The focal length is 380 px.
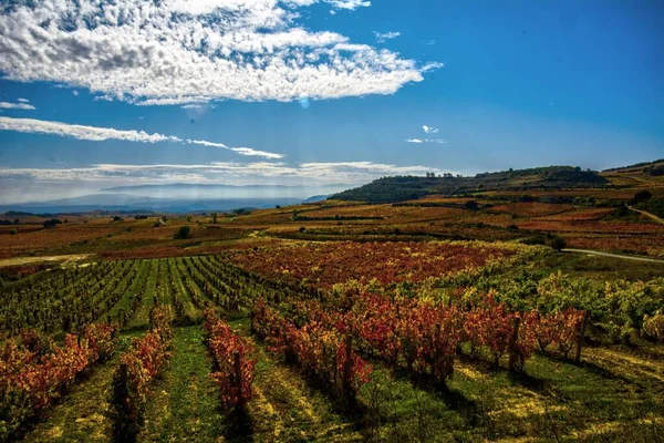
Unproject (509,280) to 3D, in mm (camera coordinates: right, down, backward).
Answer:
(16428, 5476, -35312)

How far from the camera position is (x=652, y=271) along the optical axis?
34812mm

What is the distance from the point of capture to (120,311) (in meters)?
30.4

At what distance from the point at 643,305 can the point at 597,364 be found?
9605 mm

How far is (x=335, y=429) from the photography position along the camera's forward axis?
458 inches

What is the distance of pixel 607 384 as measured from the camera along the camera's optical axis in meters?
13.8

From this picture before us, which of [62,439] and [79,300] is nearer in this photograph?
[62,439]

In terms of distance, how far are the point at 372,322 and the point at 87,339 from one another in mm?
14069

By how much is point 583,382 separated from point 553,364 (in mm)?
2068

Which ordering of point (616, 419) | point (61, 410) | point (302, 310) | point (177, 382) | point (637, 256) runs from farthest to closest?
point (637, 256) > point (302, 310) > point (177, 382) > point (61, 410) > point (616, 419)

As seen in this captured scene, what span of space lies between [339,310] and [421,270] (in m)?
22.2

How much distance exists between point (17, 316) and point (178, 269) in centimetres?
2508

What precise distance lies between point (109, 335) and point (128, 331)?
655cm

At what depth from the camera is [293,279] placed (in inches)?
1748

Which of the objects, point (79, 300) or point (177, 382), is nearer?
point (177, 382)

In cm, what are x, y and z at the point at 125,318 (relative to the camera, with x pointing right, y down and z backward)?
(-1555, 730, -2877)

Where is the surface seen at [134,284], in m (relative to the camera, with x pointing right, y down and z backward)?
(-23.40, 7.41, -45.22)

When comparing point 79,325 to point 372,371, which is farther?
point 79,325

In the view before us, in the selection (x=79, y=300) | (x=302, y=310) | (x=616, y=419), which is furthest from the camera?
(x=79, y=300)

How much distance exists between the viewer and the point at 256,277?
153 ft

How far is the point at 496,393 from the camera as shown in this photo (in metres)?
13.5

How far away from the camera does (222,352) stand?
16094mm

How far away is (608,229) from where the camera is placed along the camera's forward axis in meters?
77.8
